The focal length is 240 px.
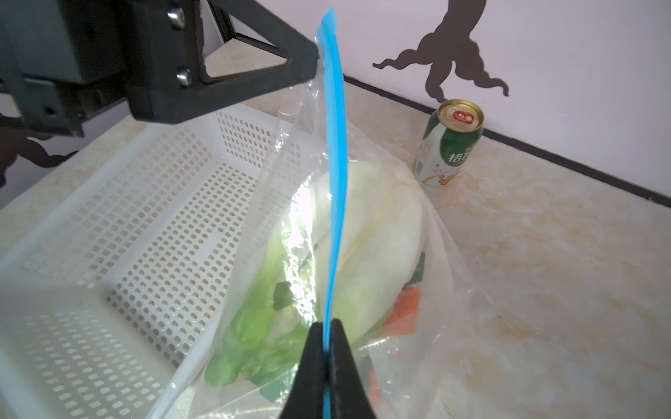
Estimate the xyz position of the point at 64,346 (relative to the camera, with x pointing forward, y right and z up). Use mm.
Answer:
(250, -278, -148)

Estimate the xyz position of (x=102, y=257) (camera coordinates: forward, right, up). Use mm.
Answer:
(329, -312, -77)

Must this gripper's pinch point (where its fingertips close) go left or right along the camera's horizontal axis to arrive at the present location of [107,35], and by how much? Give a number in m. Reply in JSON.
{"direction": "left", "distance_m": 0.078}

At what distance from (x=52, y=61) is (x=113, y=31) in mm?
27

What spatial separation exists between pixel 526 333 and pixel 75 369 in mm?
486

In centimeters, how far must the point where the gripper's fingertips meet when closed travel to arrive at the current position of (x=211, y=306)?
28.3

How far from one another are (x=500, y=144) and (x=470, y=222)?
16.2 cm

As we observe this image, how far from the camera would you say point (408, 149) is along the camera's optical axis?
41.7 cm

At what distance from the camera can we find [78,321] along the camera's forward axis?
0.29 metres

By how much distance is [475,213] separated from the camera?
1.147ft

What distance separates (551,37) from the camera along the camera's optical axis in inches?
12.83

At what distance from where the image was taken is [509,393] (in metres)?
0.25

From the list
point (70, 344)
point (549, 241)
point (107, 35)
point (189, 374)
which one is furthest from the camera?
point (549, 241)

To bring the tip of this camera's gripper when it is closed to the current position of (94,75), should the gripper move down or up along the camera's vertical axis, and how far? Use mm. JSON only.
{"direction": "up", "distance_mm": 90}

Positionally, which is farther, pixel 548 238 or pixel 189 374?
pixel 548 238

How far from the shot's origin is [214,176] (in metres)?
0.42

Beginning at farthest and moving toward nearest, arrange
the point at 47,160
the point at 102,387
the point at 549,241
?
the point at 47,160
the point at 549,241
the point at 102,387

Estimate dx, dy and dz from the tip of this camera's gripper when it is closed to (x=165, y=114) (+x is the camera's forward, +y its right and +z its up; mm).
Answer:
(14, -73, 87)

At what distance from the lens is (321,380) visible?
2.57 inches

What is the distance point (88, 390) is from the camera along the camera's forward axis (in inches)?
8.74

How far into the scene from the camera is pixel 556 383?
0.828ft

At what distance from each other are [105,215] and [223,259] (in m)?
0.17

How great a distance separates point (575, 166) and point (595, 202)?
74mm

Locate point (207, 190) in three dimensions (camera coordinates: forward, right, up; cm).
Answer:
(40.2, -20.1, 1.3)

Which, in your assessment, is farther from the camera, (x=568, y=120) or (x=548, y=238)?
(x=568, y=120)

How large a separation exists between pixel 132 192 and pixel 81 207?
0.181 feet

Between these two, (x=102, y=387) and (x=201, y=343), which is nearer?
(x=201, y=343)
